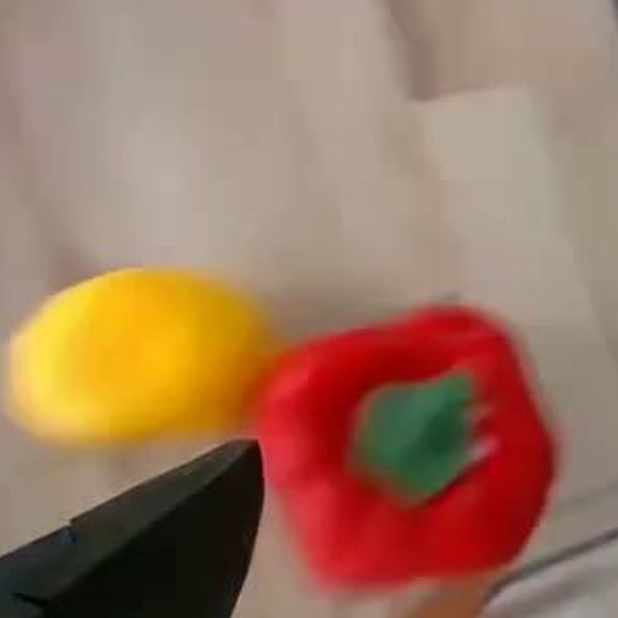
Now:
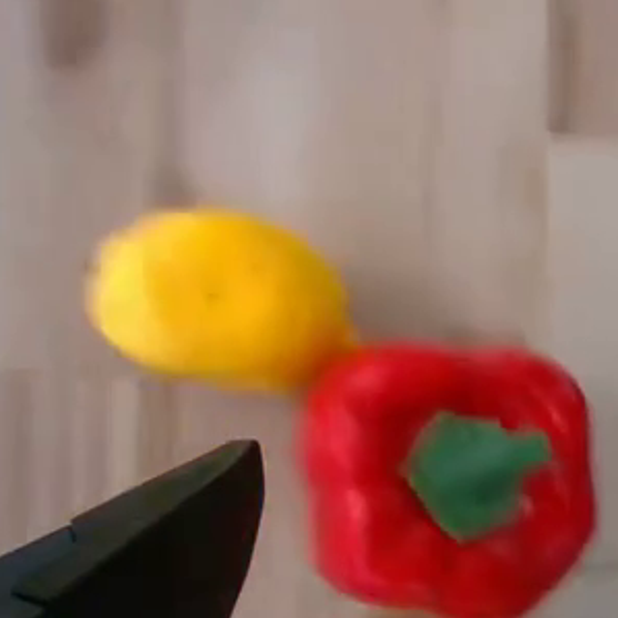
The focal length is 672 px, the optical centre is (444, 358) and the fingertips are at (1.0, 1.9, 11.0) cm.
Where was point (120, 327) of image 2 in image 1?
[52, 413]
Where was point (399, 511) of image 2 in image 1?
[358, 491]
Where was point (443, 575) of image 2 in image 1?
[420, 538]
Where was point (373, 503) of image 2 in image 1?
[330, 491]
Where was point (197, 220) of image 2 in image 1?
[93, 291]
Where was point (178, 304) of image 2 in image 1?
[99, 374]
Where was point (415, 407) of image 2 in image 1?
[344, 393]
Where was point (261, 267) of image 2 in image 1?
[168, 315]
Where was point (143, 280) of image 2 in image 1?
[60, 363]
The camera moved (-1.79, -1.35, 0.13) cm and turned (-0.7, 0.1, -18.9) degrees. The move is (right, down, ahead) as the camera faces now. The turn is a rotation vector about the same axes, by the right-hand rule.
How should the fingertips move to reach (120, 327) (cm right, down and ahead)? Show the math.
Match in image 1: (52, 413)
Lens distortion: small
With the camera's turn undone = (52, 413) rotated by (0.7, -0.1, 18.9) degrees = (55, 275)
Disparity in x = 55 − 120 = -65 px
Pixels from centre = 55 − 444 = -389 px
Depth = (focal length × move right − pixels from centre × move ahead) / disparity = (672 × (-1.79) − (-389) × 0.13) / (-65) = (-1202.88 − (-50.57)) / (-65) = -1152.31 / (-65) = 17.7 cm
Right of the camera = (x − centre x) × depth / focal length = (120 − 444) × 17.7 / 672 = -8.5 cm
Down from the camera = (y − centre y) × depth / focal length = (327 − 358) × 17.7 / 672 = -0.8 cm
Offset = (right, down, depth) − fingertips = (-8.5, -0.8, 17.7) − (1.0, 1.9, 11.0) = (-9.5, -2.7, 6.7) cm
Between the fingers? no
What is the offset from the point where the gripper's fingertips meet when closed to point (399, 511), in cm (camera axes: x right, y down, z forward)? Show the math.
Match in image 1: (358, 491)
Lens distortion: small
With the camera's turn undone = (358, 491) rotated by (0.7, -0.1, 18.9) degrees = (320, 448)
Disparity in x = 320 − 399 = -79 px
Pixels from centre = 320 − 444 = -124 px
Depth = (focal length × move right − pixels from centre × move ahead) / disparity = (672 × (-1.79) − (-124) × 0.13) / (-79) = (-1202.88 − (-16.12)) / (-79) = -1186.76 / (-79) = 15.0 cm
Right of the camera = (x − centre x) × depth / focal length = (399 − 444) × 15.0 / 672 = -1.0 cm
Down from the camera = (y − centre y) × depth / focal length = (511 − 358) × 15.0 / 672 = 3.4 cm
Offset = (right, down, depth) − fingertips = (-1.0, 3.4, 15.0) − (1.0, 1.9, 11.0) = (-2.0, 1.5, 4.0) cm
Between the fingers? no
